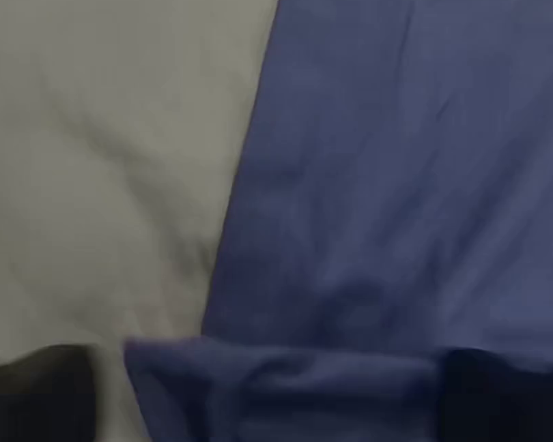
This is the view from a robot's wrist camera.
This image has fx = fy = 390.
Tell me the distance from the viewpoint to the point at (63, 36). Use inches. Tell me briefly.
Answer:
That's 5.9 inches.
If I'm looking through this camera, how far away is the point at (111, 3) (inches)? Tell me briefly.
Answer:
Roughly 6.2 inches from the viewpoint.
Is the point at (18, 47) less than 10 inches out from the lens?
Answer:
Yes
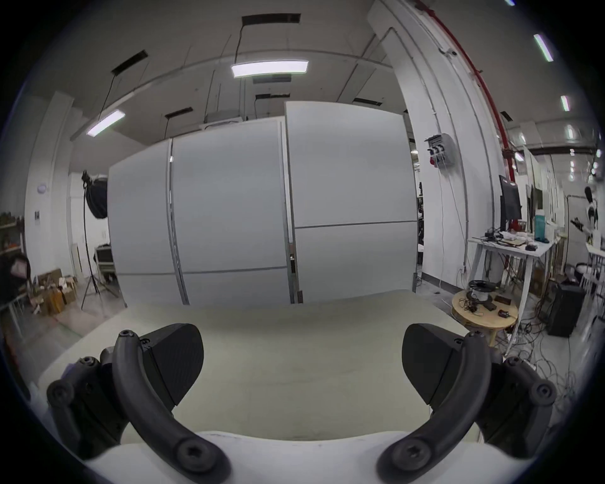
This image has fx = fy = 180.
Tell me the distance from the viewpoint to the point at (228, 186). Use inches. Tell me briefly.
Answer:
That's 50.0 inches.
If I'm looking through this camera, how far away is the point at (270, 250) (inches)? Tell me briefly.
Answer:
Roughly 53.7 inches from the viewpoint.
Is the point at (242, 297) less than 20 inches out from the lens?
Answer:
No
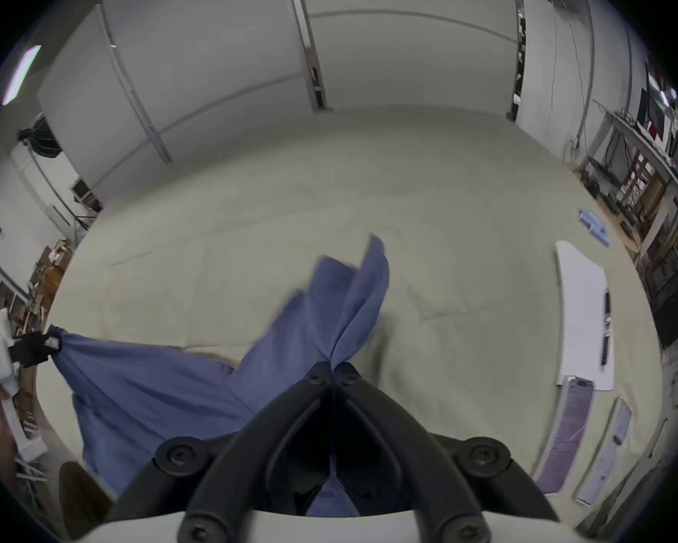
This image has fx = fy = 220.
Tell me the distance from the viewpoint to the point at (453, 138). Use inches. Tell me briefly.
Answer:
That's 17.3 inches.
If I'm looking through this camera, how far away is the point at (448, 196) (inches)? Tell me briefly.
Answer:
Roughly 12.4 inches from the viewpoint.
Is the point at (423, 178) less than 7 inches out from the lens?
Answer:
No
